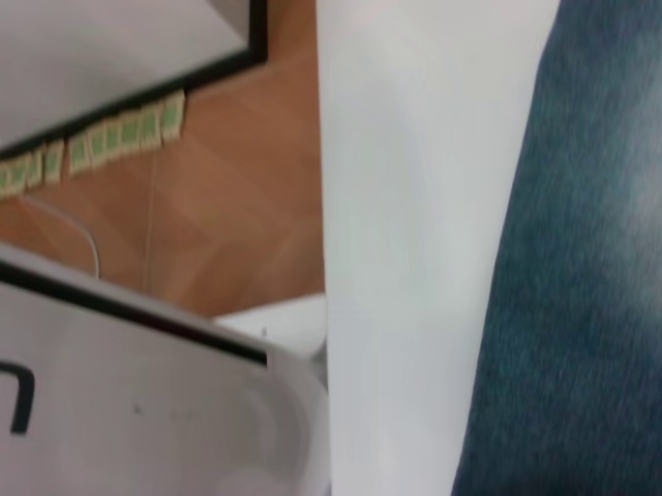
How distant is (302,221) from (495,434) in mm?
962

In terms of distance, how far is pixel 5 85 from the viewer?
1.402 m

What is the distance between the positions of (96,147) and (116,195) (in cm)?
16.0

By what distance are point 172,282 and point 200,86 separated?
0.457 metres

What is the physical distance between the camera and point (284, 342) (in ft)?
2.667

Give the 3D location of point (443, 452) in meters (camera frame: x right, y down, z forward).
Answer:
(0.040, 0.076, 0.237)

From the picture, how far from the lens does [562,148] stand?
0.807 feet

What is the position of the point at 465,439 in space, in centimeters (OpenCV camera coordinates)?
(4.8, 7.1, 23.5)

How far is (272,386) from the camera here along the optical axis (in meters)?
0.650

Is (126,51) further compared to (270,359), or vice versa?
(126,51)

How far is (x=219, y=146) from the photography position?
1338 mm

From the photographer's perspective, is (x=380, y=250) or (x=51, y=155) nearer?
(x=380, y=250)

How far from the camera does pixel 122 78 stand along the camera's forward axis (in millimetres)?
1402

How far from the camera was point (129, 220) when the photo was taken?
4.570ft

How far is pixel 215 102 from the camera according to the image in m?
1.381

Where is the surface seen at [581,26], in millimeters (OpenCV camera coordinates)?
(97, -89, 251)

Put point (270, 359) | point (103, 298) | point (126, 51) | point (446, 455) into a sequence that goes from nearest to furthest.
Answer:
point (446, 455)
point (103, 298)
point (270, 359)
point (126, 51)

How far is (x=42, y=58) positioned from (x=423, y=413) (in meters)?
1.350

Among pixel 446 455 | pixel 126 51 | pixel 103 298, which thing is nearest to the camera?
pixel 446 455

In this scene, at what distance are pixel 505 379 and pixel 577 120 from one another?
0.342 ft

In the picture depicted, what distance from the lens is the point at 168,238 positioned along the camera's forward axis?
132.6 cm

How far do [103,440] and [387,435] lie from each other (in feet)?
0.885

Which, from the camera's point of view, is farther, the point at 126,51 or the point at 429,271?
the point at 126,51
